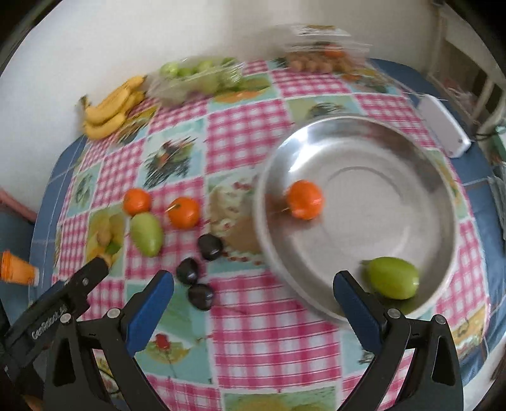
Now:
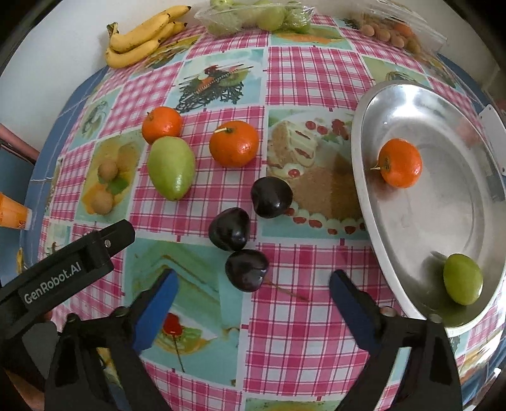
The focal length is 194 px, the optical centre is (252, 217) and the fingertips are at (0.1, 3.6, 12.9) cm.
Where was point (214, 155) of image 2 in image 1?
[172, 223]
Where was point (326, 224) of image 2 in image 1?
[253, 258]
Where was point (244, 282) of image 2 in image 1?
[200, 305]
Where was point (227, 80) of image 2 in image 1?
[178, 155]
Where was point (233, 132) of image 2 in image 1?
[180, 207]
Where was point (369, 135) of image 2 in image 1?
[278, 183]
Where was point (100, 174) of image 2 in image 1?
[98, 240]
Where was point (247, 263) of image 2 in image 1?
[200, 292]
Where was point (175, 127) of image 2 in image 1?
[146, 204]
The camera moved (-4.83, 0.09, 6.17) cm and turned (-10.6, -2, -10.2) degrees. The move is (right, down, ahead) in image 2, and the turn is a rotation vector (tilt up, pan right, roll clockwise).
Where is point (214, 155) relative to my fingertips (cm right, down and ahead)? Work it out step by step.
In image 1: (172, 223)
Lens distortion: too large to triangulate
Depth by eye ≈ 13.0 cm
Right of the camera ≈ -2.6 cm
Down from the camera ≈ -4.3 cm
From the fingertips = (right, down, depth) - fingertips = (-2.6, -4.3, 13.0) - (0.1, 3.6, 12.9) = (-2.7, -7.9, 0.1) cm
Between the fingers? no
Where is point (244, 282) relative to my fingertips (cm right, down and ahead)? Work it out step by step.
In image 1: (200, 305)
Lens distortion: too large to triangulate
Depth by eye ≈ 11.1 cm
Right of the camera ≈ -0.4 cm
Down from the camera ≈ 3.9 cm
From the fingertips = (right, down, depth) - fingertips = (-0.4, 3.9, 11.1) - (0.1, 3.6, 12.9) = (-0.5, 0.3, -1.8) cm
Between the fingers? yes
